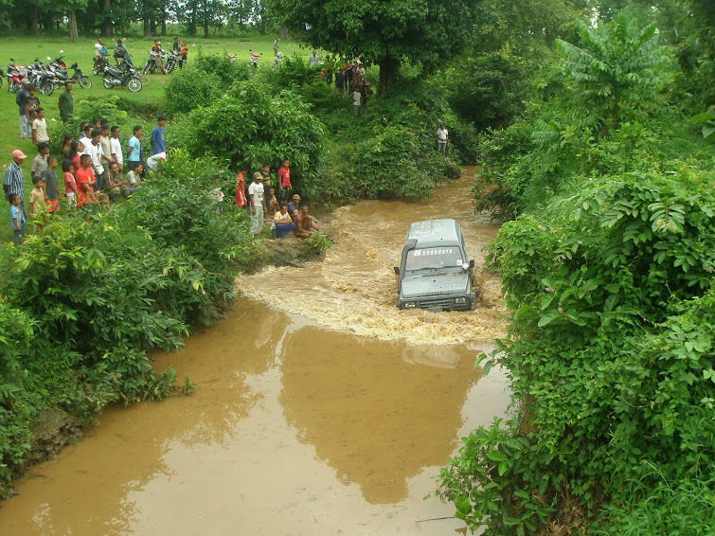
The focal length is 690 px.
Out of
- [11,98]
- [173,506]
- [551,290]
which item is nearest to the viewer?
[551,290]

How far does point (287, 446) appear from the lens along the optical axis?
9.06 meters

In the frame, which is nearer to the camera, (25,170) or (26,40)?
(25,170)

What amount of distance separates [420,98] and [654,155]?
14957mm

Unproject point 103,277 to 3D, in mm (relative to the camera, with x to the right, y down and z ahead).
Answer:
(-3710, 146, 10128)

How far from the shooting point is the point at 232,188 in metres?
16.3

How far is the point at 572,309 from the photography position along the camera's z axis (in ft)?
21.0

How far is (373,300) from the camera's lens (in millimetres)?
14109

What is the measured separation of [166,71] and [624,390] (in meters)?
26.8

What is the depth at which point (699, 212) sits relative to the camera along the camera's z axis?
594 cm

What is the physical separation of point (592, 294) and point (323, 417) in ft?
15.1

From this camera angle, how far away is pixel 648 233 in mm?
6018

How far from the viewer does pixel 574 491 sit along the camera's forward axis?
20.3 ft

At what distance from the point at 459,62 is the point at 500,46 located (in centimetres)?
329

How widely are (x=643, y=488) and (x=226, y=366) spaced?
737cm

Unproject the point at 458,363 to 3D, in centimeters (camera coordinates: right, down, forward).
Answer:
(165, 155, 1126)

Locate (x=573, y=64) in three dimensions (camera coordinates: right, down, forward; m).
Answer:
(3.82, -3.60, 12.26)

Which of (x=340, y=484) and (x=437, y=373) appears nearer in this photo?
(x=340, y=484)

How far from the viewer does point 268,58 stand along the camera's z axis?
1511 inches

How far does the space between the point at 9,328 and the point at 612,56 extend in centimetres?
1052

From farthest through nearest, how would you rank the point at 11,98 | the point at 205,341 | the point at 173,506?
1. the point at 11,98
2. the point at 205,341
3. the point at 173,506

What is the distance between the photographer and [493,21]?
1071 inches

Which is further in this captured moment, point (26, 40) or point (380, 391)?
point (26, 40)
